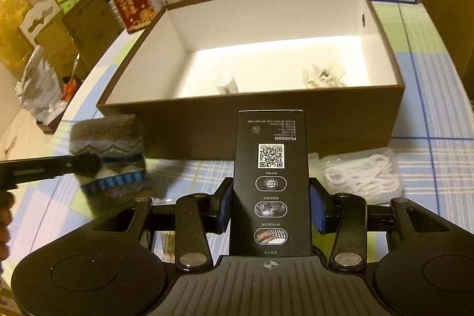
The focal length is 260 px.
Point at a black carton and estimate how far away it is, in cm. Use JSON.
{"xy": [271, 196], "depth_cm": 11.9}
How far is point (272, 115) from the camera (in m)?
0.150
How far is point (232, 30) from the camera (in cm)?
45.4
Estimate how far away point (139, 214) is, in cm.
7.5
